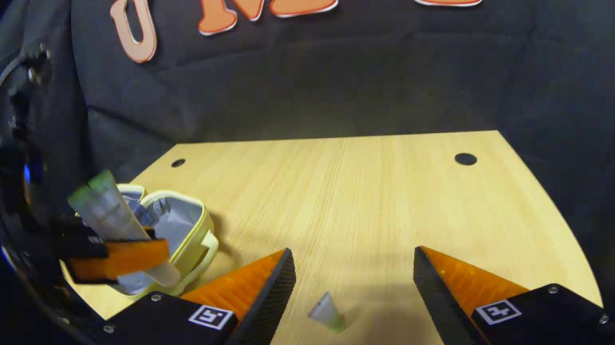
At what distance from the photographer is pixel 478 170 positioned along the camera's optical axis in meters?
0.464

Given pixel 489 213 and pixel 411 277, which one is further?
pixel 489 213

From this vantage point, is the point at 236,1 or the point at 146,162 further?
the point at 146,162

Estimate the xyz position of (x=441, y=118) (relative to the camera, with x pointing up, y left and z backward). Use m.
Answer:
(0.153, -0.344, -0.585)

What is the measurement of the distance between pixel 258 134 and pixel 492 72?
0.680 metres

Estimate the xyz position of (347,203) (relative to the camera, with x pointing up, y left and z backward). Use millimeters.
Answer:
(-68, -74, -480)

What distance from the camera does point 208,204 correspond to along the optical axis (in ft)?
1.868

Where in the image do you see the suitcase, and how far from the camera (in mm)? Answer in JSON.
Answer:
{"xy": [195, 228], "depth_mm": 409}

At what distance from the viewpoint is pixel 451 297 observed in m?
0.089

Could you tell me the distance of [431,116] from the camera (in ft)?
1.935

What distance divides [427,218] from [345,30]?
18.14 inches

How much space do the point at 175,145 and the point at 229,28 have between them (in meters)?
0.574

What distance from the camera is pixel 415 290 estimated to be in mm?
292

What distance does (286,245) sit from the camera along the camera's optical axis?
42.4 centimetres

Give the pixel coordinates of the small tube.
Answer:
[327,311]

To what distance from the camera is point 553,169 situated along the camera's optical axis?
1.693 feet

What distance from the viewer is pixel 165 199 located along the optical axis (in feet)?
1.713

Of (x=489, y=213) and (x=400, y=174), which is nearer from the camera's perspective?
(x=489, y=213)

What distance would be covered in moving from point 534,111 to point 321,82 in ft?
1.957
